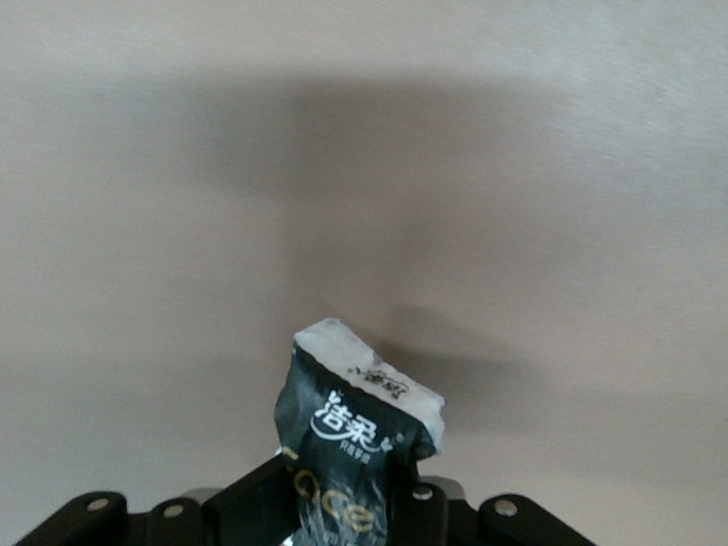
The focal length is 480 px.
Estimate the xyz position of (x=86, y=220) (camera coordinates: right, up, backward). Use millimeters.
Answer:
(-104, 20, -183)

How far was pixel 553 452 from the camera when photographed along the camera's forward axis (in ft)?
0.558

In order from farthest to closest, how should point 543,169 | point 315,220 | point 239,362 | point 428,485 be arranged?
point 239,362, point 315,220, point 543,169, point 428,485

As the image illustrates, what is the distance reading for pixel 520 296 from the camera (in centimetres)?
15.6

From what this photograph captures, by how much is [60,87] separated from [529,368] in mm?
187

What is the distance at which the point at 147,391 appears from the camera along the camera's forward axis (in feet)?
0.667

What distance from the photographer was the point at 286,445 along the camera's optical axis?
0.132 metres

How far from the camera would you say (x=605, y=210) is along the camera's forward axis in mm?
143

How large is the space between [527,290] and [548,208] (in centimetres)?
2.7

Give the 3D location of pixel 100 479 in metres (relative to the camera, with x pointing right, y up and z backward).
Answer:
(-0.123, -0.096, -0.224)

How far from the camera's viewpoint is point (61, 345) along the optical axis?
20.5 centimetres

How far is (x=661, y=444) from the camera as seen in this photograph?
161mm

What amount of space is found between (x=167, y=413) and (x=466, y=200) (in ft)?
0.499

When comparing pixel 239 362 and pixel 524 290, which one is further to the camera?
pixel 239 362

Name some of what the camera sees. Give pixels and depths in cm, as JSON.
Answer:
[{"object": "packet", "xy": [357, 434], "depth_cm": 12.2}]

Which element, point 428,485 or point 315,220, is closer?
point 428,485

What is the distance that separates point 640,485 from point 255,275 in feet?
0.520

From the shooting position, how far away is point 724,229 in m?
0.137
